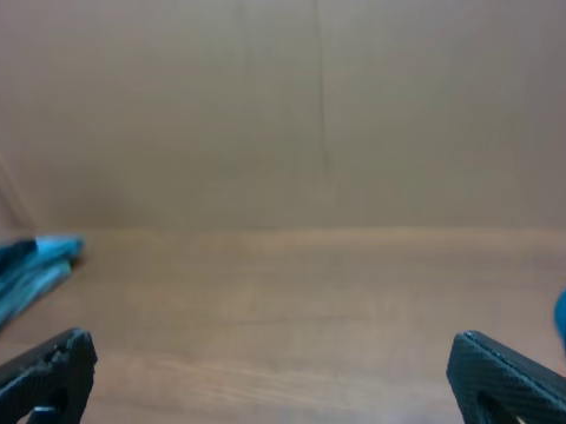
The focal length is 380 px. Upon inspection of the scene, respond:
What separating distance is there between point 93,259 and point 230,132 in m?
0.44

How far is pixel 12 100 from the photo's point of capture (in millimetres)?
851

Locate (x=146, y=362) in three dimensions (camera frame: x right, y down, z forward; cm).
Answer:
(-21.1, 23.3, 58.5)

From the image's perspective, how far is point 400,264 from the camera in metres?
0.70

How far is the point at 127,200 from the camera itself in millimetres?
933

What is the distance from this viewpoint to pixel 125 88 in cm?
78.4

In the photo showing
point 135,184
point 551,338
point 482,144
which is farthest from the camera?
point 135,184

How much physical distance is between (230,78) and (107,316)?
504 millimetres

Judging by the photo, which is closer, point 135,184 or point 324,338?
point 324,338

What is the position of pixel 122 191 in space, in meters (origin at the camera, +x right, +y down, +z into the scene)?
(-0.395, -0.051, 0.924)

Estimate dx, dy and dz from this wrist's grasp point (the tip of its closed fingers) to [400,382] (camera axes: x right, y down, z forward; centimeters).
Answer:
(15.5, 18.6, 40.3)

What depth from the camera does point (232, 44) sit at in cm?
70.3

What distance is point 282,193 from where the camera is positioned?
837 mm

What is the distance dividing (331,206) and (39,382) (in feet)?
2.54

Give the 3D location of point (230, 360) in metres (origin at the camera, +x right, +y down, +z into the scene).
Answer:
(-0.078, 0.221, 0.565)

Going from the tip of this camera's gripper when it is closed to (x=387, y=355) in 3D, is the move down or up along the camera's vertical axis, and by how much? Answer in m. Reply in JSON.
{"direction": "down", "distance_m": 0.165}

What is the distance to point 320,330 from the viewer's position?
0.59 meters

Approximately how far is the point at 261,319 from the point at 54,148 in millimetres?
667

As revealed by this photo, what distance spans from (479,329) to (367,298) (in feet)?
0.55

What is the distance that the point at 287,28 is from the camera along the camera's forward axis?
67.4 cm

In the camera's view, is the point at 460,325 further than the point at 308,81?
No

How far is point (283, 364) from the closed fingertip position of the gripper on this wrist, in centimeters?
48.7

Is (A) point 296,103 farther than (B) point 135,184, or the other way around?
(B) point 135,184

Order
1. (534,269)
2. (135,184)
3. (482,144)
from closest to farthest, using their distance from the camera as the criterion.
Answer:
(534,269) < (482,144) < (135,184)

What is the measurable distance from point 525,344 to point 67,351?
593 mm

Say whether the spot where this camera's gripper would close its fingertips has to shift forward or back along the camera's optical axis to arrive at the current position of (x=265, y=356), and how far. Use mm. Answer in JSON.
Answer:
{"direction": "forward", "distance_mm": 470}

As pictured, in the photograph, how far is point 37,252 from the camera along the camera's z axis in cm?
75.5
